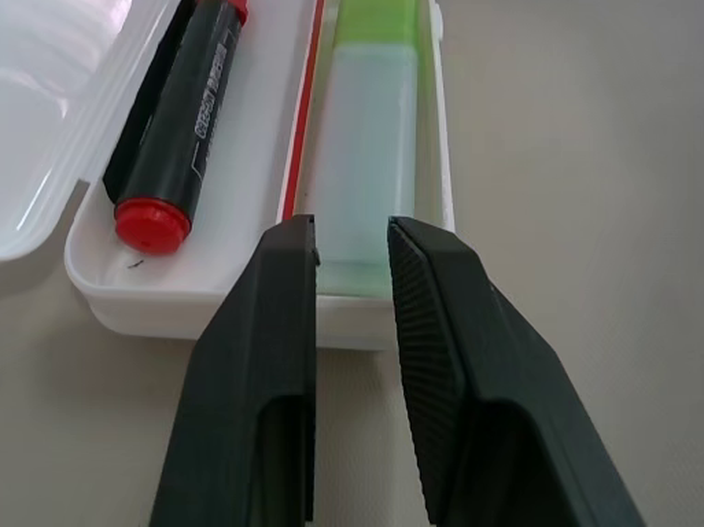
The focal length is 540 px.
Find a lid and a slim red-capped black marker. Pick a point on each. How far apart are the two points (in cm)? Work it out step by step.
Lid: pixel (378, 11), depth: about 15.9 cm
Slim red-capped black marker: pixel (155, 207), depth: about 12.4 cm
Gap in the image plane: about 8.0 cm
Depth gap = 15.9 - 12.4 = 3.5 cm
Distance = sqrt(gap in the image plane^2 + depth gap^2) = sqrt(8.0^2 + 3.5^2) = 8.7 cm
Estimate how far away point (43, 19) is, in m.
0.137
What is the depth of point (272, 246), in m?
0.086
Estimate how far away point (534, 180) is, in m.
0.143
